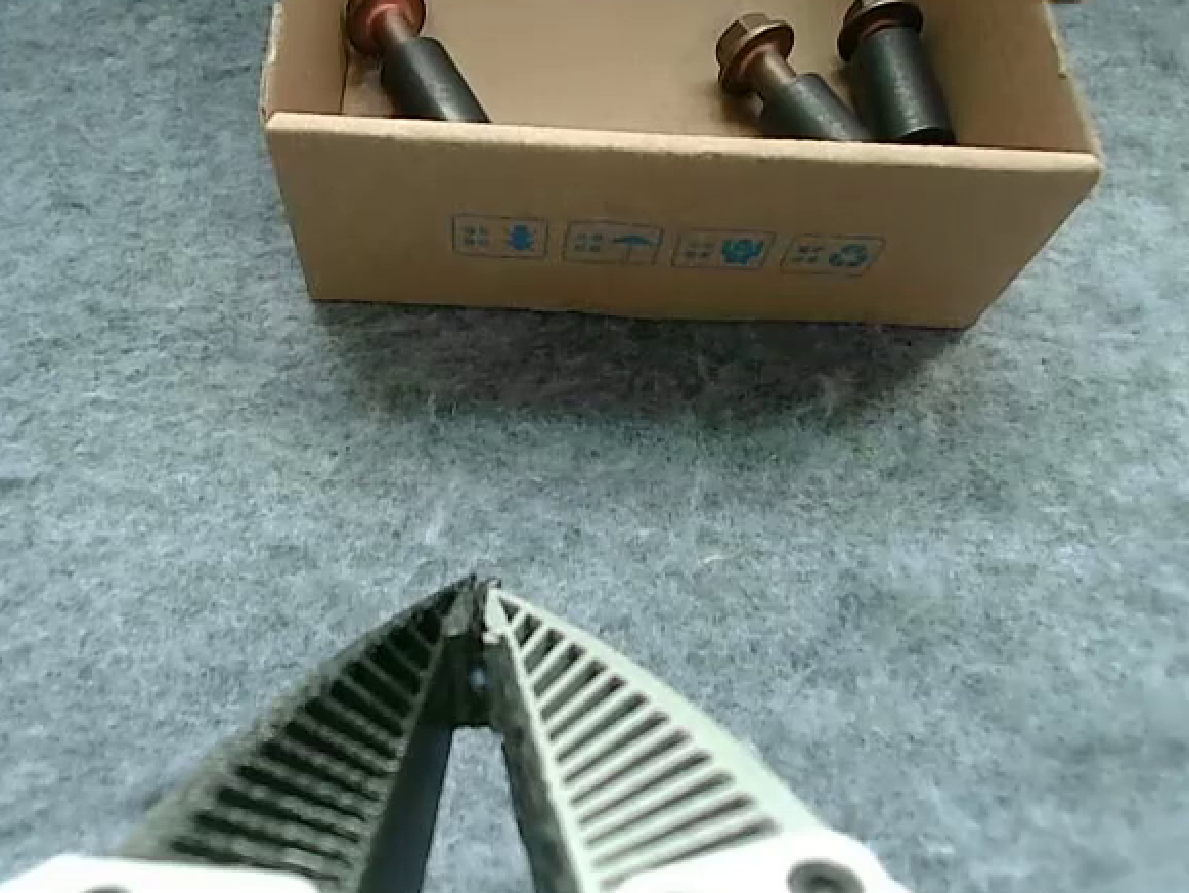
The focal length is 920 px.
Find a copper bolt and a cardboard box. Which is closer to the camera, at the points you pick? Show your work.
Copper bolt: pixel (876, 11), depth ≈ 23.0 cm
Cardboard box: pixel (623, 195), depth ≈ 17.2 cm
Depths: 17.2 < 23.0
Answer: cardboard box
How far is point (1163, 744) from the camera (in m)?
0.171
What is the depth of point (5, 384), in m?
0.192
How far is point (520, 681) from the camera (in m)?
0.108
